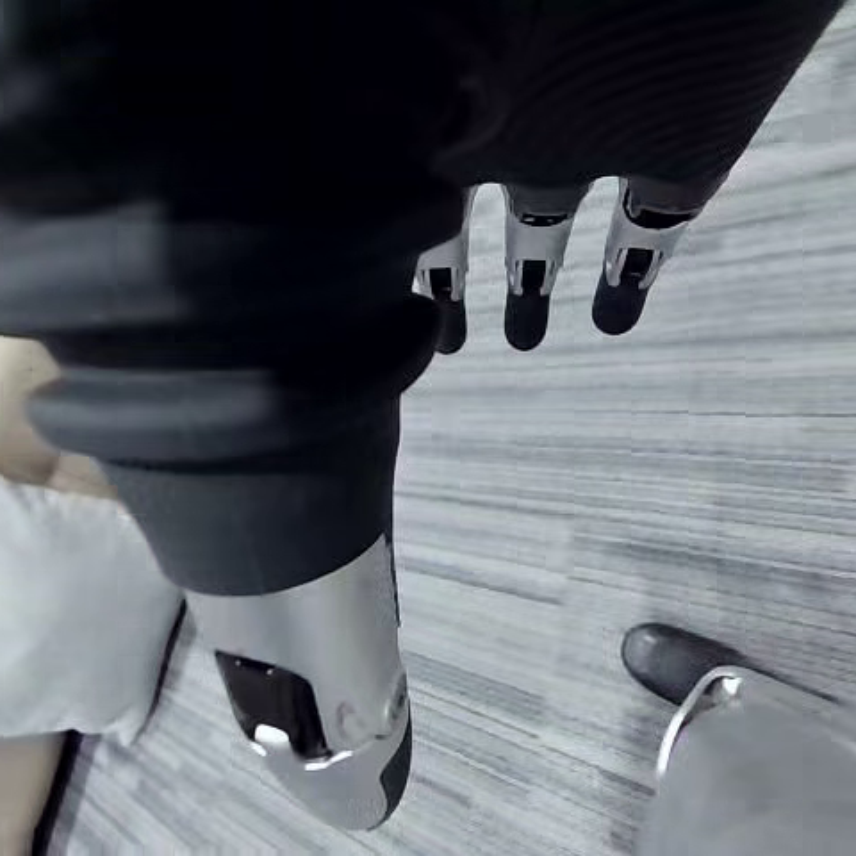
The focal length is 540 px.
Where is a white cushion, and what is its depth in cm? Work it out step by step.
Location: (38, 607)
Opposite edges: (1, 735), (64, 495)
Apparent size = sqrt((64 - 1)^2 + (735 - 495)^2) = 248 px
Actual size: about 35.0 cm
Distance from the camera = focal length * actual size / apparent size = 540 * 35.0 / 248 = 76.2 cm
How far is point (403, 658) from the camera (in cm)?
68.3
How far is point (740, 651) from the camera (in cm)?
49.9
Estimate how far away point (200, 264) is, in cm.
4.7
